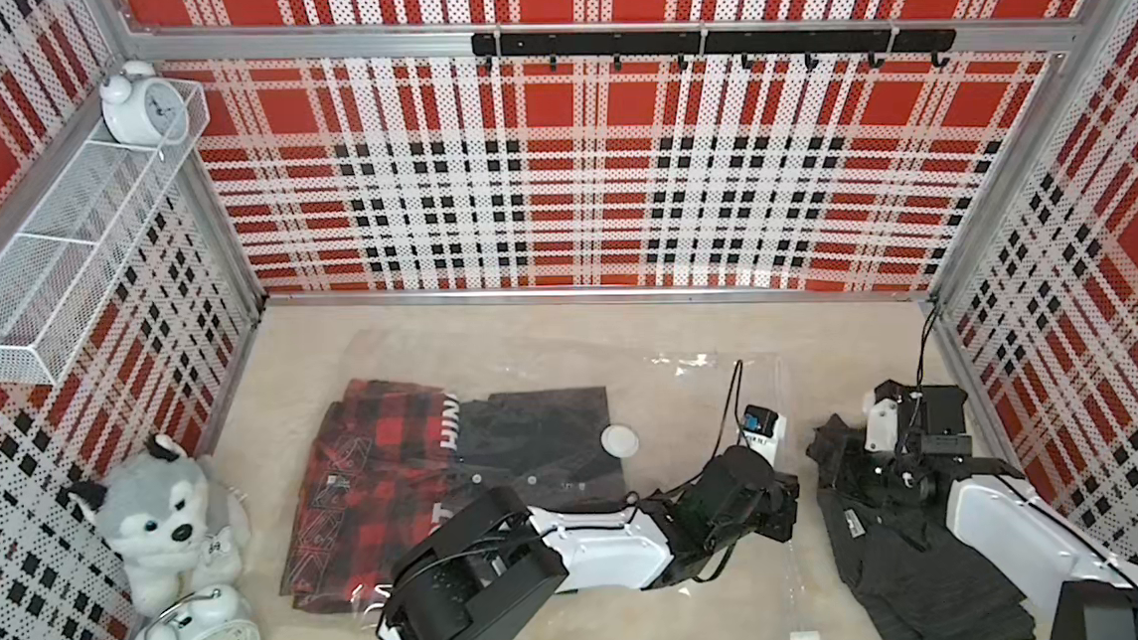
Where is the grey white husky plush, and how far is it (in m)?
(175, 528), 0.784 m
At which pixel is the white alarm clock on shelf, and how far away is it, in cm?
(138, 105), 81.0 cm
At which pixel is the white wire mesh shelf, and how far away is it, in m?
(23, 322), 0.693 m
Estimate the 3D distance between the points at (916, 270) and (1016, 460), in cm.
35.0
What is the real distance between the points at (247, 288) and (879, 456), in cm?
100.7
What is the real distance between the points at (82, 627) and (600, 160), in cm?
90.0
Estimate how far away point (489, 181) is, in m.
1.123
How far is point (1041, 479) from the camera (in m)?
1.030
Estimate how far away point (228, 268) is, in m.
1.183
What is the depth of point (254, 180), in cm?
109.5
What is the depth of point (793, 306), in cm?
124.1
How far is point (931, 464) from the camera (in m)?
0.673
